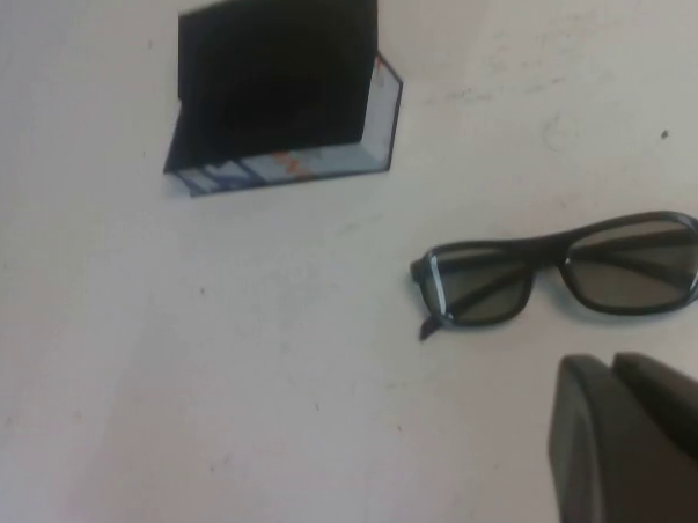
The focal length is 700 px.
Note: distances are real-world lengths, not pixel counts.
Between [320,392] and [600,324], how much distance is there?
0.532ft

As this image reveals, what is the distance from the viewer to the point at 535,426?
0.344m

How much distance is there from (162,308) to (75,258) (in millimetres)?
132

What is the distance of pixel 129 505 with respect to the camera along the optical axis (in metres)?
0.458

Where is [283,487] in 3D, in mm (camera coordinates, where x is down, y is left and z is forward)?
(131, 38, 403)

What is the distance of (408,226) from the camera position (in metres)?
0.426

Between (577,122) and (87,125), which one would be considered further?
(87,125)

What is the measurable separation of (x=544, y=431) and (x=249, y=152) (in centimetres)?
25.2

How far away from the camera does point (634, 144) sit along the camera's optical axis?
14.64 inches

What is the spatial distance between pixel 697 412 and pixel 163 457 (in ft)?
1.357

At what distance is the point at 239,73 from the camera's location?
49.0 cm

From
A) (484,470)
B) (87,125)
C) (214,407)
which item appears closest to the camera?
(484,470)

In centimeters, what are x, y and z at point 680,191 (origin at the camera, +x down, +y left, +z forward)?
(-3.4, -16.2, 35.1)

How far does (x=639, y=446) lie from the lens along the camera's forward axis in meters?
0.089

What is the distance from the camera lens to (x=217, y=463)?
1.423 ft

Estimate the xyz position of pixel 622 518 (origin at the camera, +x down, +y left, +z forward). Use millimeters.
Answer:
(27, -29, 74)

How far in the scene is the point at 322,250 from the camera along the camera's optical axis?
453 mm

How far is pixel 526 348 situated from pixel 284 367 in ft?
0.497

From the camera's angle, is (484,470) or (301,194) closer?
(484,470)

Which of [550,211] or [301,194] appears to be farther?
[301,194]

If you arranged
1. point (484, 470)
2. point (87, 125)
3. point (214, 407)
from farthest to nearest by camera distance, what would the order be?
point (87, 125), point (214, 407), point (484, 470)

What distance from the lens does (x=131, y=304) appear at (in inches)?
21.00

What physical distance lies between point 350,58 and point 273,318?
17.1 cm
